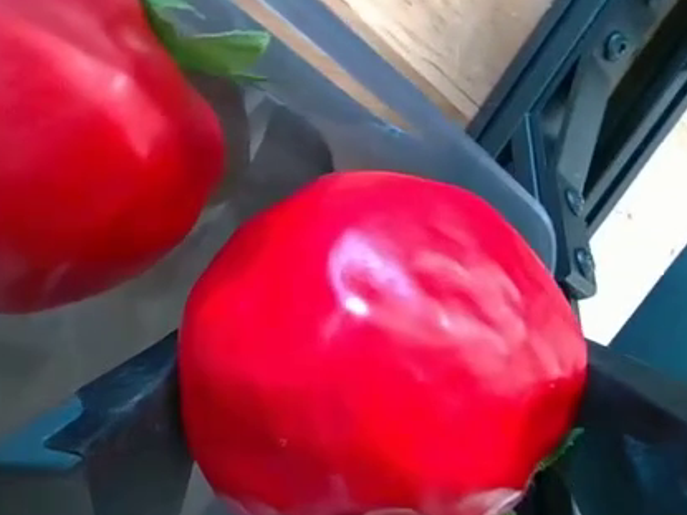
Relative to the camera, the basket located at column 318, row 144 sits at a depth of 16.7 cm.
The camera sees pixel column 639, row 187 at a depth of 24.7 cm.
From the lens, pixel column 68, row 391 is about 16.8 cm away.
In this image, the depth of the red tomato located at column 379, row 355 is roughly 7.4 cm.
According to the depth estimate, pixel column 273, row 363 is 7.6 cm from the camera.
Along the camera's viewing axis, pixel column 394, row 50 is 16.7 cm out.
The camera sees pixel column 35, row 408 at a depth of 16.5 cm.
